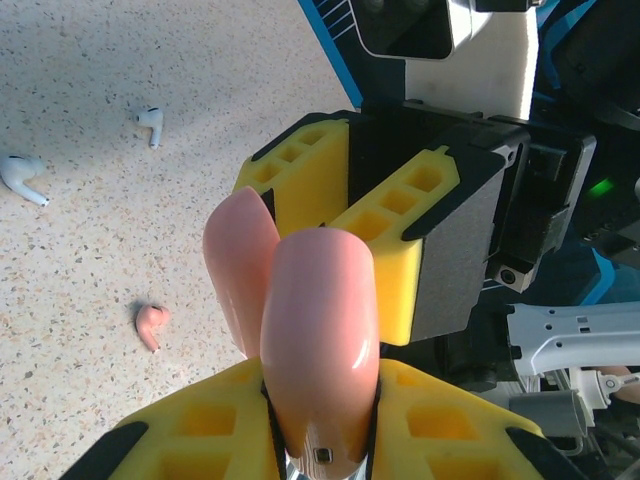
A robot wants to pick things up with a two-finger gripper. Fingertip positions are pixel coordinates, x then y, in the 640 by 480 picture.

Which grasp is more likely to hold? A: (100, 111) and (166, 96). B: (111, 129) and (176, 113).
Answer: B

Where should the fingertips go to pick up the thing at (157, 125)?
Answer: [[125, 117], [169, 129]]

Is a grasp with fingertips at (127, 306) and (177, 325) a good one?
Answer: Yes

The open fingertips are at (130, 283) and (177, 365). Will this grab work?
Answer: Yes

